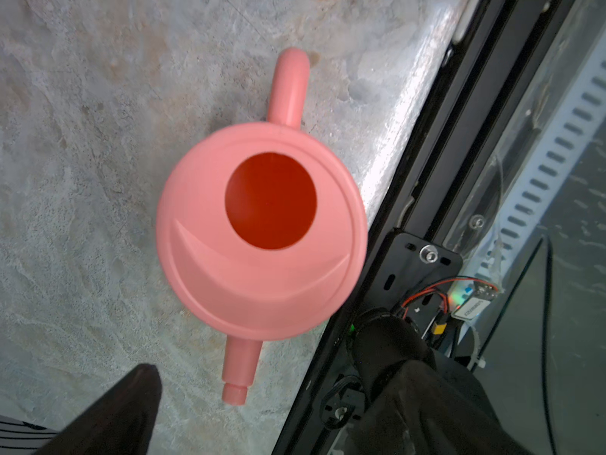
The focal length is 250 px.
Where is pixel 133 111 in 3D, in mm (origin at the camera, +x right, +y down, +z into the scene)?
(-141, -90, 200)

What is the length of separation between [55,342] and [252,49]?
33.3cm

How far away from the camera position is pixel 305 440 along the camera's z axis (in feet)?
0.98

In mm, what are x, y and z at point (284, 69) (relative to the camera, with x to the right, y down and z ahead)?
(-9, -67, 117)

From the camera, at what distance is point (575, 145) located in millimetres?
238

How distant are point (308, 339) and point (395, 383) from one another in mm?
91

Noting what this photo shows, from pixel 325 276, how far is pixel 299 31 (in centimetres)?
18.1

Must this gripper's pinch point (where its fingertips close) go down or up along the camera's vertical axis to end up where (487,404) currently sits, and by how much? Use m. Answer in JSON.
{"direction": "down", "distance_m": 0.030}

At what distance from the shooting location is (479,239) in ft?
0.82

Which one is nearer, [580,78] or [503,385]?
[503,385]

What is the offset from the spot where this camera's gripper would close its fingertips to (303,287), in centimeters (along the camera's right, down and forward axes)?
(0.9, -2.3, 3.6)

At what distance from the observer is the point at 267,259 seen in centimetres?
12.6

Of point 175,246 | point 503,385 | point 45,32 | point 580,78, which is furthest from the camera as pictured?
point 580,78

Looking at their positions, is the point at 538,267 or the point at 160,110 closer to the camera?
the point at 160,110

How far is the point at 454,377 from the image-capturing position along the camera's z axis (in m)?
0.15

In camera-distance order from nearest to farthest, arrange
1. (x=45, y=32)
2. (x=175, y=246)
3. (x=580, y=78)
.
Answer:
(x=175, y=246)
(x=45, y=32)
(x=580, y=78)

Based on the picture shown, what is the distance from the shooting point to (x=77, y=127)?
0.20m

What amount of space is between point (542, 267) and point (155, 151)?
372 mm

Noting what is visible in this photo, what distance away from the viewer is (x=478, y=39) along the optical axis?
21.3 cm

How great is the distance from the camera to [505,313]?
0.908ft

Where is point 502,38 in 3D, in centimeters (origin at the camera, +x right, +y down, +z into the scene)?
(15.2, -13.6, 21.4)

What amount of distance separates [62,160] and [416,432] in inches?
11.68

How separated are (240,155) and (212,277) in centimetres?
5.8

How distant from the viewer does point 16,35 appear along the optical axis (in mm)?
179

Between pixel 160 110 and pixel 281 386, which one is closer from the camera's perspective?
pixel 160 110

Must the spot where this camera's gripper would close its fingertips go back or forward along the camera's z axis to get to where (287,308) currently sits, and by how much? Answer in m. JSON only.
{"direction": "forward", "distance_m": 0.037}

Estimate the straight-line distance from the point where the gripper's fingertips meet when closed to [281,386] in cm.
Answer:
22.2
